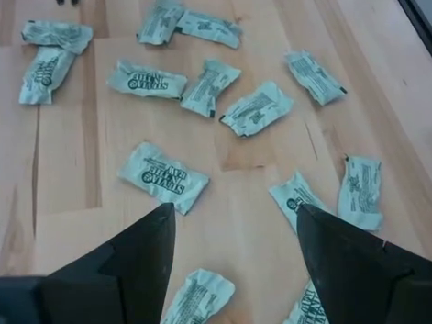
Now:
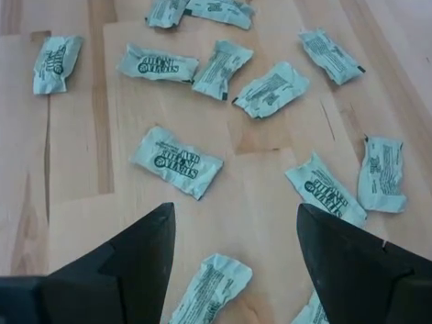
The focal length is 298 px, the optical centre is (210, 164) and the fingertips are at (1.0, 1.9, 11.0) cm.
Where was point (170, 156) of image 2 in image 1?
[157, 172]
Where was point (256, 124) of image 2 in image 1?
[242, 142]
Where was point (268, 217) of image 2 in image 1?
[252, 233]
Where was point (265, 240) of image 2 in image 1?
[248, 255]
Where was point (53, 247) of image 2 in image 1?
[39, 260]
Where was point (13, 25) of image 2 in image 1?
[4, 36]
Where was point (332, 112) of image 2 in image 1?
[315, 131]
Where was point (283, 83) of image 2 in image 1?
[269, 103]
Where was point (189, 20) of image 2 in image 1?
[179, 38]
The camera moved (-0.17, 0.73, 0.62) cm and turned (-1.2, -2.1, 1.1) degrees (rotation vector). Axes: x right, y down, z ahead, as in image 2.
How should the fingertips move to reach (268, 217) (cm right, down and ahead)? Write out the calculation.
Match in image 1: (252, 233)
Lens distortion: small
With the camera's turn undone = (252, 233) rotated by (1.2, 2.1, -1.1) degrees = (264, 226)
Shift in y = 226 - 217 = 9 px, too small to triangulate
Depth by eye ≈ 20.0 cm
Right of the camera = (x - centre x) * depth / focal length = (268 - 210) * 20.0 / 298 = 3.9 cm
Down from the camera = (y - centre y) * depth / focal length = (217 - 164) * 20.0 / 298 = 3.6 cm
Offset = (right, down, depth) - fingertips = (3.9, 3.6, 20.0) - (1.0, 1.9, 11.0) = (2.9, 1.7, 9.0) cm
Between the fingers? no
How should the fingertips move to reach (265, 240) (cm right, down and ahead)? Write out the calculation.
Match in image 1: (248, 255)
Lens distortion: small
With the camera's turn undone = (248, 255) rotated by (1.2, 2.1, -1.1) degrees = (261, 248)
Shift in y = 248 - 240 = 8 px, too small to triangulate
Depth by eye ≈ 19.5 cm
Right of the camera = (x - centre x) * depth / focal length = (265 - 210) * 19.5 / 298 = 3.6 cm
Down from the camera = (y - centre y) * depth / focal length = (240 - 164) * 19.5 / 298 = 5.0 cm
Offset = (right, down, depth) - fingertips = (3.6, 5.0, 19.5) - (1.0, 1.9, 11.0) = (2.6, 3.1, 8.5) cm
Between the fingers? no
